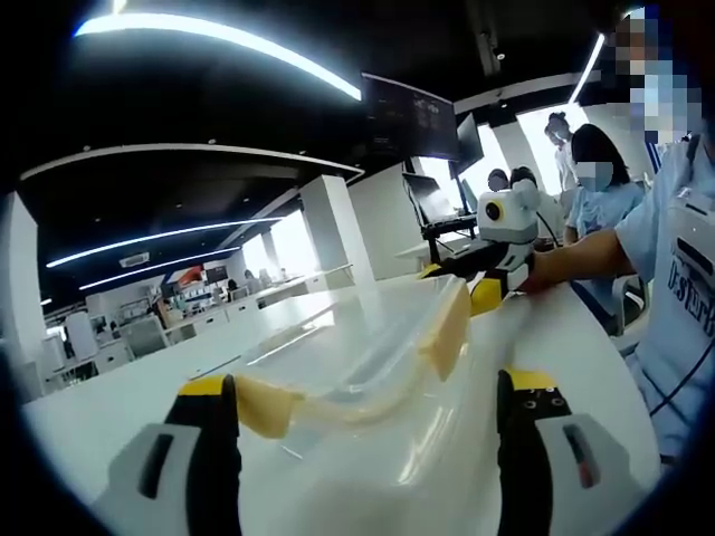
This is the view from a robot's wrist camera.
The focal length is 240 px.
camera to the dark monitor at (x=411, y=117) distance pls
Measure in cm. It's about 84.9 centimeters away.
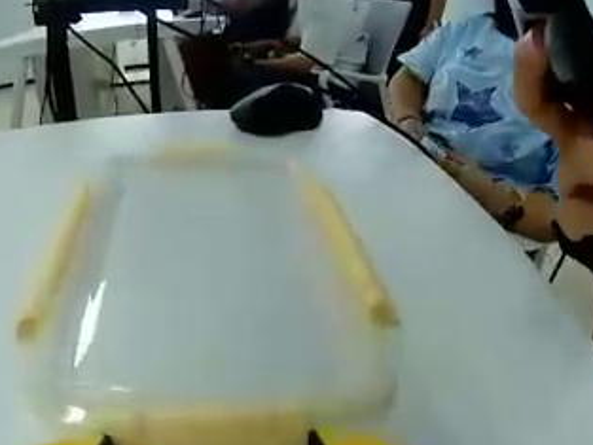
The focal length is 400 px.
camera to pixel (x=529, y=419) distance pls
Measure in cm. It's about 13.2 centimeters away.
